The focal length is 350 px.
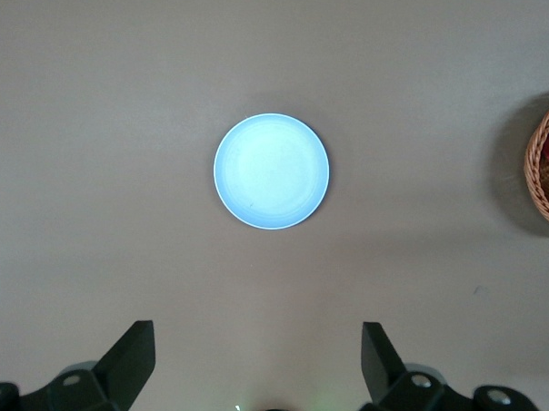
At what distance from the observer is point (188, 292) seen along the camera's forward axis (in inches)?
26.93

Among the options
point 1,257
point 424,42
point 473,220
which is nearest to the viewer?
point 424,42

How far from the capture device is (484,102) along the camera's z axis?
1.898ft

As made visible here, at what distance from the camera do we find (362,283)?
2.127 feet

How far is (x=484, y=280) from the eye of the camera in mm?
627

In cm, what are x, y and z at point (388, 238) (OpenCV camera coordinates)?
(20.6, 5.9, 63.0)

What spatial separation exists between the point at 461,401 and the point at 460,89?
1.956 ft

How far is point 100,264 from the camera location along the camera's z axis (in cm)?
69.2

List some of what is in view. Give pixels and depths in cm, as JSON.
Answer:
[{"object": "blue plate", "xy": [270, 171], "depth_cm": 62.4}]

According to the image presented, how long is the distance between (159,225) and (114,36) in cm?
34.2

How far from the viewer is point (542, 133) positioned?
51.7 centimetres

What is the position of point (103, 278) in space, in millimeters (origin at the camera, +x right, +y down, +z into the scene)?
(-338, 144, 696)

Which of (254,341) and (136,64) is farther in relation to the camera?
(254,341)

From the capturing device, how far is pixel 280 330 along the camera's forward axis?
67.9cm

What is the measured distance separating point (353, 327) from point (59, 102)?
68.6cm

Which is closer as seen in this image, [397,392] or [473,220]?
[397,392]

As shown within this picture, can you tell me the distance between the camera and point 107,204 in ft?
2.196

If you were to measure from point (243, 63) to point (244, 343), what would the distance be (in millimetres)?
524
